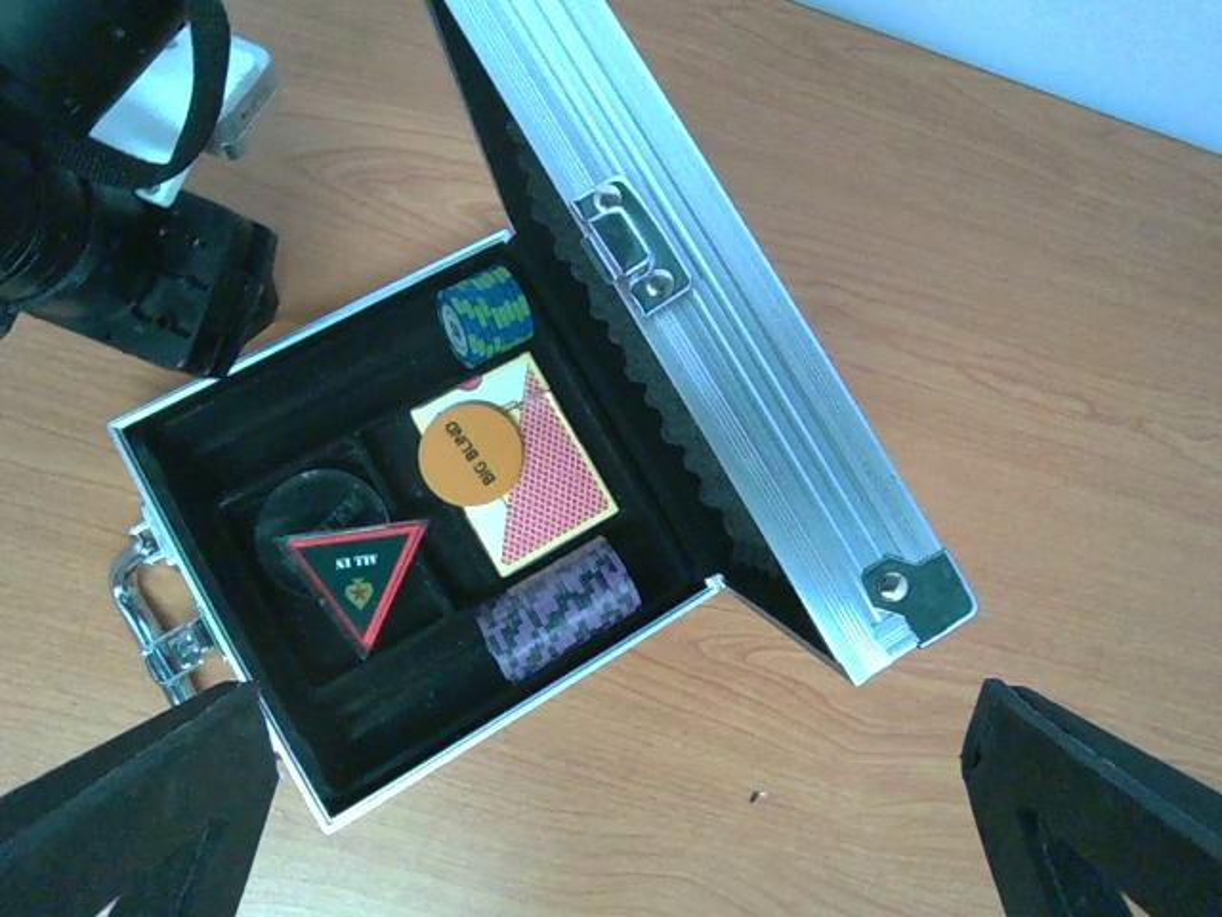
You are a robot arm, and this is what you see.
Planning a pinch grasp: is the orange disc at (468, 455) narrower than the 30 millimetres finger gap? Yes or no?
no

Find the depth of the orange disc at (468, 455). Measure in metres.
approx. 0.353 metres

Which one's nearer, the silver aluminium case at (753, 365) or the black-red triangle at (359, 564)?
the silver aluminium case

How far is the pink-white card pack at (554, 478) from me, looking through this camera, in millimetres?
approx. 361 millimetres

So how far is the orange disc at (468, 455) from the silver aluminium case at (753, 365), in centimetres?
approx. 22.1 centimetres

